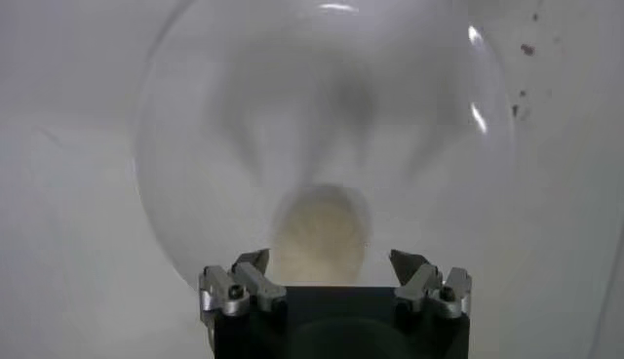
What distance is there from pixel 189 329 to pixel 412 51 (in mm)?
324

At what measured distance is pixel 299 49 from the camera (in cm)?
26.5

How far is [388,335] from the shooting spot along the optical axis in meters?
0.13

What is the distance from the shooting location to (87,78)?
0.26 m

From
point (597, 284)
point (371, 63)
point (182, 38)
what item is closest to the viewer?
point (182, 38)

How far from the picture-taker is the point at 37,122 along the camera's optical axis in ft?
0.84

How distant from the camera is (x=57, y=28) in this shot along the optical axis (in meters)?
0.25

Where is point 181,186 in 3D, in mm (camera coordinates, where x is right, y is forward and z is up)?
(-113, 269, -5)

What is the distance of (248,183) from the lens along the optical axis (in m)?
0.28

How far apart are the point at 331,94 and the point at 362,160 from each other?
65mm

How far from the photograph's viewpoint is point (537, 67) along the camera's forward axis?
297 mm

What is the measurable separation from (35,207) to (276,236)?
8.05 inches

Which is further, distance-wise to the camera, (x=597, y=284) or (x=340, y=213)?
(x=597, y=284)

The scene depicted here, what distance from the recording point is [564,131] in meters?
0.31

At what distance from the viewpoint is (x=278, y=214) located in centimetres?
28.8

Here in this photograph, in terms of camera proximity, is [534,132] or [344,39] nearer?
[344,39]

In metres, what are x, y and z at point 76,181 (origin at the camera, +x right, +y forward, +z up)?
(-0.203, 0.268, -0.001)

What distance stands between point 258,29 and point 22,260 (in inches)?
11.07

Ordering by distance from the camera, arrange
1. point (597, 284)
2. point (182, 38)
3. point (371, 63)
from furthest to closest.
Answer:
point (597, 284) > point (371, 63) > point (182, 38)

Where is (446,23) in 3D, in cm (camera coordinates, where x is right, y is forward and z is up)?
(11.0, 26.6, 13.2)

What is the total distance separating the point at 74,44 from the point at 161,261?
0.19 m

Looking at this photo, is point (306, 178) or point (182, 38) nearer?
point (182, 38)
